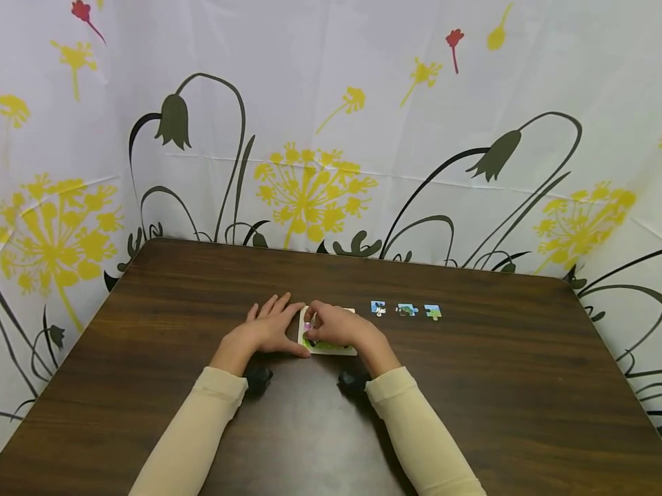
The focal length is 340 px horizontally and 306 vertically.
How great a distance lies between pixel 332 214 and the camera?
747mm

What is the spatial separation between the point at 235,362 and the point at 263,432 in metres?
0.13

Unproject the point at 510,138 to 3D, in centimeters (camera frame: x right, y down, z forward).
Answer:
(32.9, -22.3, 63.3)

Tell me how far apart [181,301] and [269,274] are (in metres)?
0.19

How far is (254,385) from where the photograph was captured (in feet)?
1.73

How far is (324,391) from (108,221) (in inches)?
20.63

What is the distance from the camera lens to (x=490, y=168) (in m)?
0.67

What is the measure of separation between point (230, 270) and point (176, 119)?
1.151ft

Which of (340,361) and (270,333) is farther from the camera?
(340,361)

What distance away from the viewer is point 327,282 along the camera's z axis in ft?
2.47

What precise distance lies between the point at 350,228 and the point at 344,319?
0.28m

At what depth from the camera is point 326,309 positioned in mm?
591

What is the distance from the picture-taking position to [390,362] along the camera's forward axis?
1.704ft

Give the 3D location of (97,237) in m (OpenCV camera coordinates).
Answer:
(-0.439, -0.021, 0.614)

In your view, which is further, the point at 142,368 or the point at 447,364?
the point at 447,364

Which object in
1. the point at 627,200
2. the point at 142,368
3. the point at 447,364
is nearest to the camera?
the point at 142,368

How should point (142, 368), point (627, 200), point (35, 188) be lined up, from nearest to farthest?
point (35, 188) < point (142, 368) < point (627, 200)

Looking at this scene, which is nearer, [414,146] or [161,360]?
[161,360]

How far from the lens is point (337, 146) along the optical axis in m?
0.65

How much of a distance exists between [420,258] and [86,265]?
2.339 ft

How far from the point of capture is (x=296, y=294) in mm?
713

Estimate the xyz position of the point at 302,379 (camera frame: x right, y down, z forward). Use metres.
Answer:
(-0.050, 0.254, 0.581)

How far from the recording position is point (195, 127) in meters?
0.61
